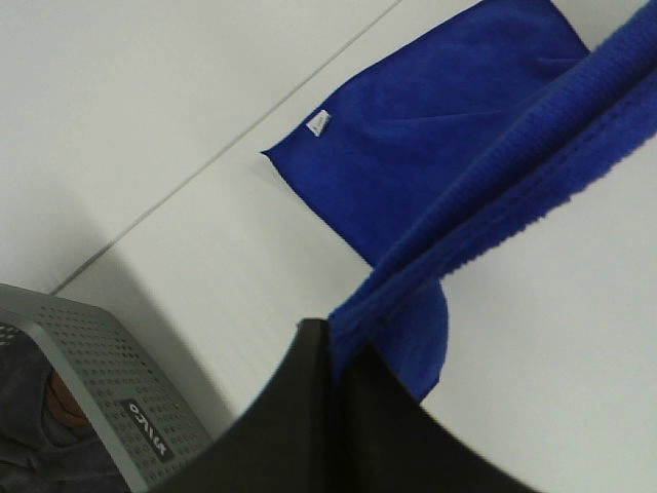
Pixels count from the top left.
Q: What distance separates the surface at (275, 431) from the camera? Tell me briefly.
A: 73 millimetres.
Q: Verify: the surface at (346, 357) has smaller depth from the camera than the surface at (29, 194).
A: yes
Q: The surface at (31, 374) — depth? Tell me briefly.
A: Maybe 476 millimetres.
Q: The surface at (487, 72) is it farther from camera than the surface at (417, 472)?
A: yes
